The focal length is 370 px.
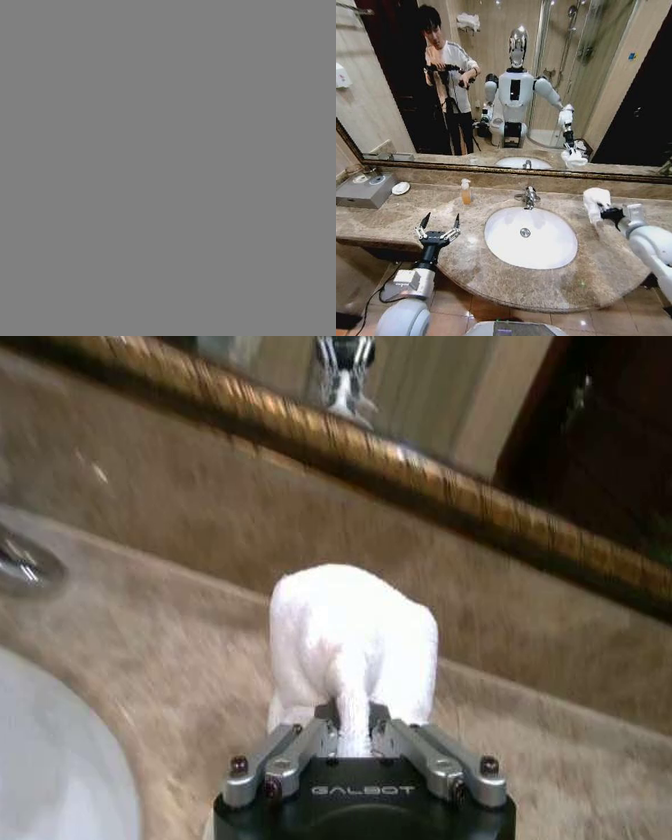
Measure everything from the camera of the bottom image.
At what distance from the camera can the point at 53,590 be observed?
0.342 m

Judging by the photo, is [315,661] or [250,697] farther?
[250,697]

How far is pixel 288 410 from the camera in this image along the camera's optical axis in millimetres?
335

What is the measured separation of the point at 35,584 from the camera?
0.331 meters

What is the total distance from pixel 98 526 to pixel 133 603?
0.265ft

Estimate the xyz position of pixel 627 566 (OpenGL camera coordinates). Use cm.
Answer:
(30.8, 1.7, -39.4)

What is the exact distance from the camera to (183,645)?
1.178 feet

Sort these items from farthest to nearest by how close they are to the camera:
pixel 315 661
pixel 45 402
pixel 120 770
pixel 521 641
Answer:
1. pixel 521 641
2. pixel 45 402
3. pixel 120 770
4. pixel 315 661

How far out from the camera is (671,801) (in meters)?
0.449

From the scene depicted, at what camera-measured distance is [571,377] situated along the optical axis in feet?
4.333

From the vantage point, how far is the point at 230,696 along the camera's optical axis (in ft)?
1.119

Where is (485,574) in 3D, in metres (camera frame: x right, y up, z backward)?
(0.165, 0.011, -0.412)

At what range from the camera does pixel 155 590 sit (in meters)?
0.388

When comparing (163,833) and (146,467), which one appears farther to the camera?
(146,467)

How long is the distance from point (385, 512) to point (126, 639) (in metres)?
0.266

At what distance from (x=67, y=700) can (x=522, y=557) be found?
437 mm

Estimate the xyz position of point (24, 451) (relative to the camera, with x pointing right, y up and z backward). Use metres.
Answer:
(-0.301, 0.099, -0.352)

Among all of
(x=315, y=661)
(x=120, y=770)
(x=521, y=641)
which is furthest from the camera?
(x=521, y=641)

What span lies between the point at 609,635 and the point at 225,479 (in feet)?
1.525

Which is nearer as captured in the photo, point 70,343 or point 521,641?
point 70,343

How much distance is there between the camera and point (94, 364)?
318 mm

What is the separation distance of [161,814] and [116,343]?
28.8 centimetres

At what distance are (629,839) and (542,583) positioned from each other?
0.217 m
